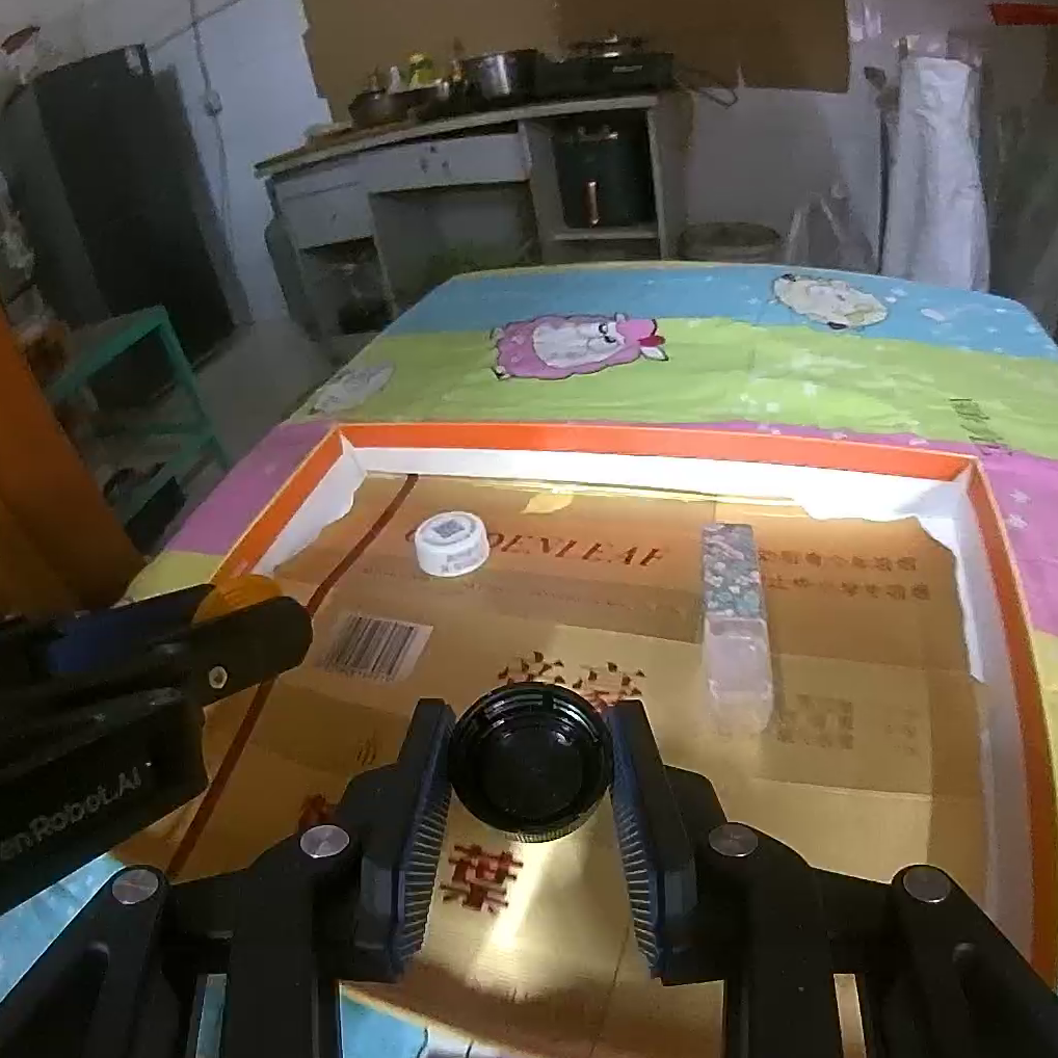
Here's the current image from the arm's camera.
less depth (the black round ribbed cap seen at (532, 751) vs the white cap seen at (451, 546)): black round ribbed cap
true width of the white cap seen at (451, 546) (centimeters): 2.9
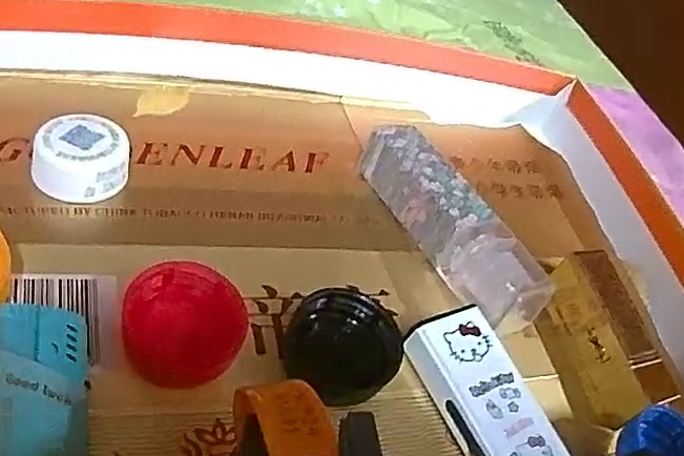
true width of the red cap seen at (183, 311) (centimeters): 3.1
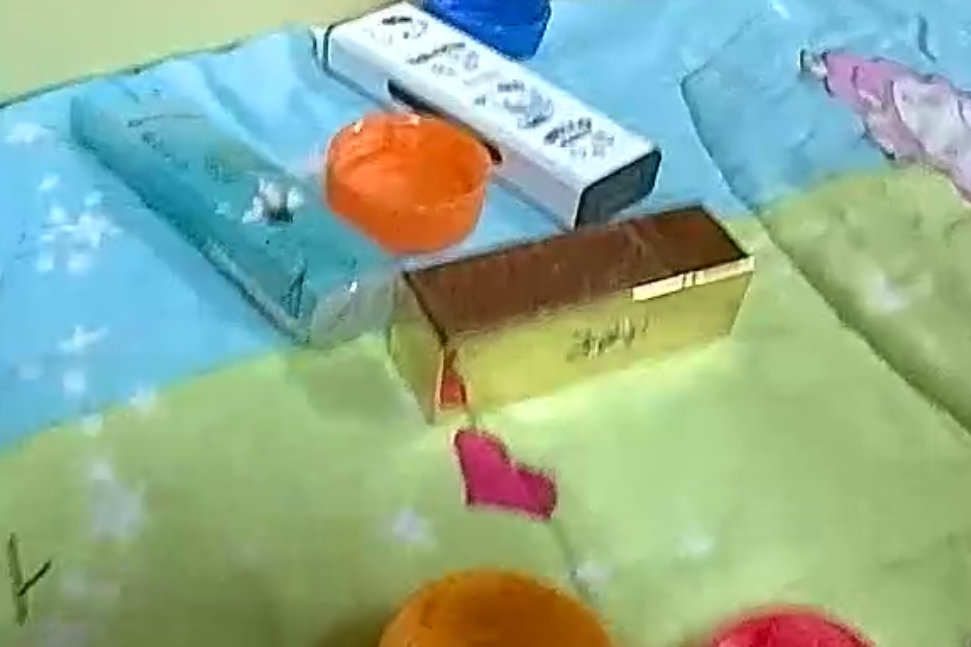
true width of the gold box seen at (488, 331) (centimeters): 2.3
